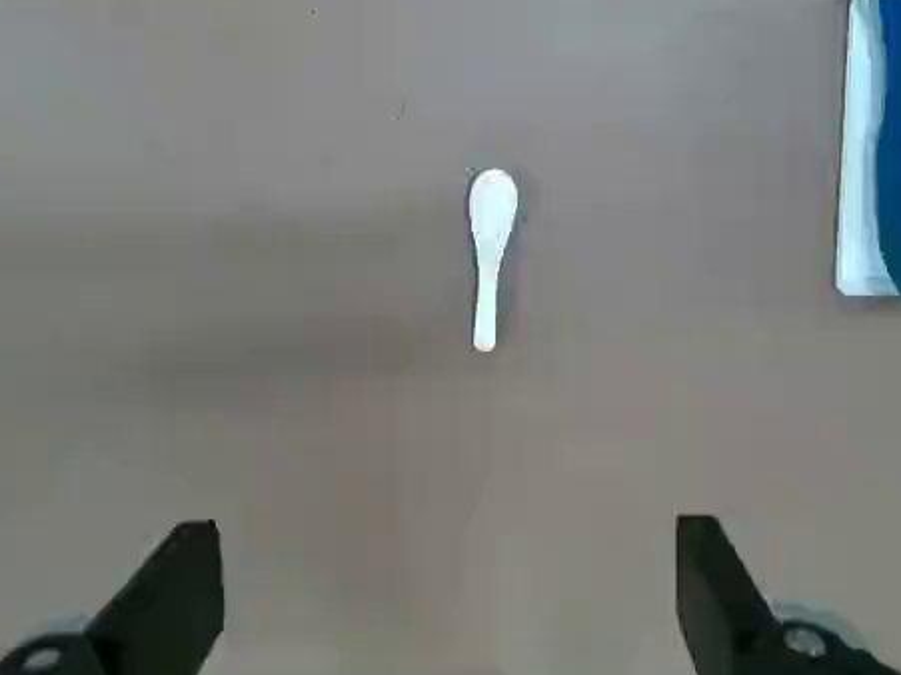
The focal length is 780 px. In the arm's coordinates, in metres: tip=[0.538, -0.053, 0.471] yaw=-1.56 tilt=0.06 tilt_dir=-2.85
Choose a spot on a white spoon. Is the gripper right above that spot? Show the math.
White spoon: at (492, 196)
Where the gripper would land: (479, 223)
Gap right in the image ~ 0.010 m
Gap up in the image ~ 0.021 m
Image right, in the arm's axes = (cos(yaw), sin(yaw)) = (cos(-1.56), sin(-1.56)) = (0.011, -1.000)
Image up, in the arm's axes = (-sin(yaw), cos(yaw)) = (1.000, 0.011)
Move = gap right * image right + gap up * image up = 0.010 * (0.011, -1.000) + 0.021 * (1.000, 0.011) = (0.021, -0.010) m
New position = tip + move = (0.538, -0.053) + (0.021, -0.010) = (0.559, -0.063) m
Distance to move = sqrt(0.021**2 + (-0.010)**2) = 0.023 m
Lined up (within 0.02 m)? 0.023 >= 0.02, so no
